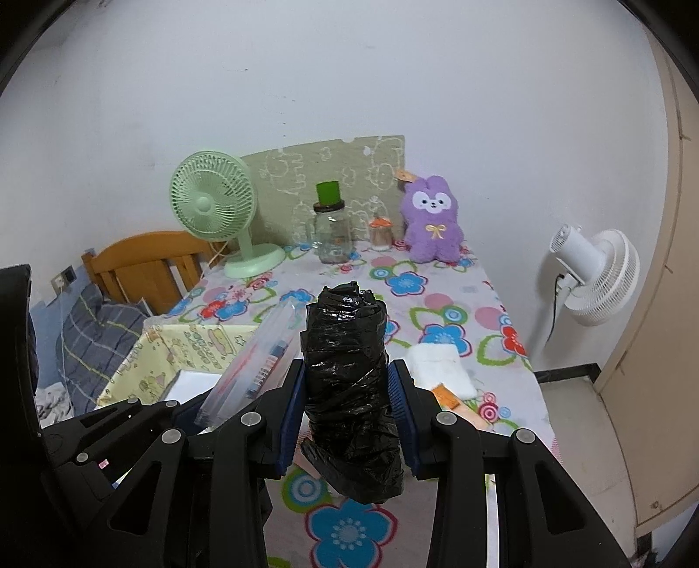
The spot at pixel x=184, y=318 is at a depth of 50.3 cm.
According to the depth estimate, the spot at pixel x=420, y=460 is 6.4 cm from the camera.
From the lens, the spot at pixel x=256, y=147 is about 60.7 cm away.
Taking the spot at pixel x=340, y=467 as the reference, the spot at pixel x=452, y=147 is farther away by 44.8 cm.
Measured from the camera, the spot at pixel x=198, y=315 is 50.8 cm away.
